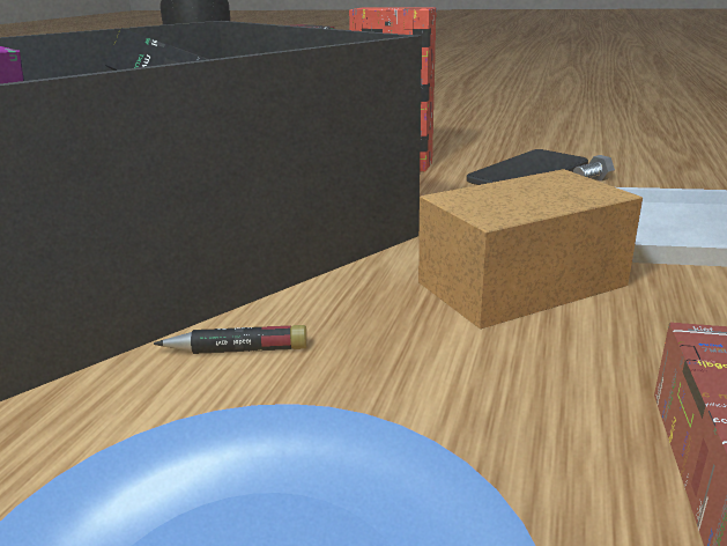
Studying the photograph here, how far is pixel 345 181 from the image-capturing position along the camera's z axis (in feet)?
1.626

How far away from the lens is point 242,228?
444 mm

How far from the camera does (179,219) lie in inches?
16.10

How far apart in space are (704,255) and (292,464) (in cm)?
37.9

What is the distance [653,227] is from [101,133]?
18.25 inches

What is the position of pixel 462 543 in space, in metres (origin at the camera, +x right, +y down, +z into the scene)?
(0.040, 0.107, 0.255)

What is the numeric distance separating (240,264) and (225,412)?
5.89 inches

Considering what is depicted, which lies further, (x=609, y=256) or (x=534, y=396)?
(x=609, y=256)

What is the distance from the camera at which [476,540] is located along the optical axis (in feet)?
0.835

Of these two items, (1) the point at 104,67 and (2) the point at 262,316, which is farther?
(1) the point at 104,67

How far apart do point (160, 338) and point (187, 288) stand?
0.123ft

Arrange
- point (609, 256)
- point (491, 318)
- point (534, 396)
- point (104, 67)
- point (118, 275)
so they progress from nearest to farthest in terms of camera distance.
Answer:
point (534, 396) → point (118, 275) → point (491, 318) → point (609, 256) → point (104, 67)

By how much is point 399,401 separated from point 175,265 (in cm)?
17.2

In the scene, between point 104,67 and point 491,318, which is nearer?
point 491,318

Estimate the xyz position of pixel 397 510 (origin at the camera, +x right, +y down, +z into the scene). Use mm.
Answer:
(14, 102, 276)

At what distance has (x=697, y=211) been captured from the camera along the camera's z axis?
2.006 ft

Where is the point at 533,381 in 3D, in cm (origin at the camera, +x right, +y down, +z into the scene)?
(9.9, 6.3, 37.3)

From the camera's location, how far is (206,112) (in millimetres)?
399

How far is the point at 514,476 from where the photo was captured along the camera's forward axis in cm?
30.5

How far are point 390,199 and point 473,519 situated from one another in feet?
1.048

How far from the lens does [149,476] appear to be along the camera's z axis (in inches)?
11.55

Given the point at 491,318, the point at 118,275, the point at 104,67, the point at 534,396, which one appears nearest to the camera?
the point at 534,396

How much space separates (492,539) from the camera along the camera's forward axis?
253 mm
